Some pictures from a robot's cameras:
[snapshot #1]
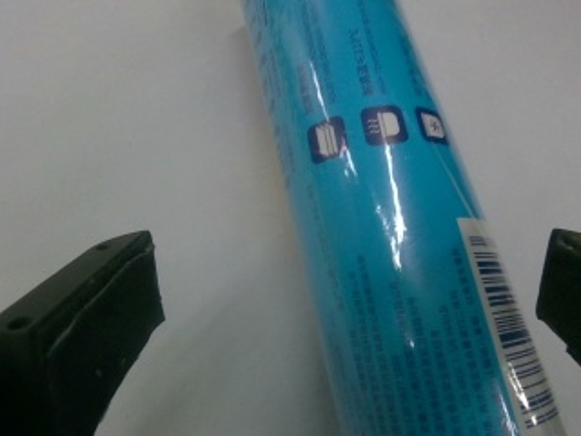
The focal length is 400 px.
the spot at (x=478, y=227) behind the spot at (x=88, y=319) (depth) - 4 cm
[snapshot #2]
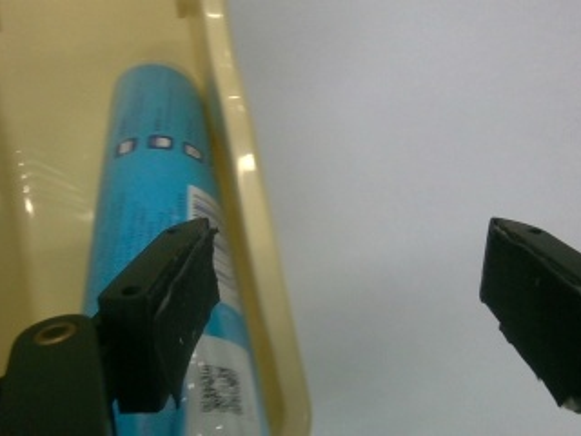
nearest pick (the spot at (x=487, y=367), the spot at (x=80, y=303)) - The spot at (x=80, y=303)
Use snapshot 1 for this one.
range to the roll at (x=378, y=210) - 10 cm
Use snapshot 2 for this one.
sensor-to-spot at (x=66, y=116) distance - 29 cm
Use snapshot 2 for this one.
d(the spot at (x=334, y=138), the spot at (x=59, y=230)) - 22 cm
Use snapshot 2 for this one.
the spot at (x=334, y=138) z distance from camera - 32 cm
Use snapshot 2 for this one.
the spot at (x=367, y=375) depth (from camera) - 32 cm
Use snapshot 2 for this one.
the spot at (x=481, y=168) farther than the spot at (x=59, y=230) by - 6 cm
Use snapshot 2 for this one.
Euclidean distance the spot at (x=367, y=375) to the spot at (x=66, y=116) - 30 cm
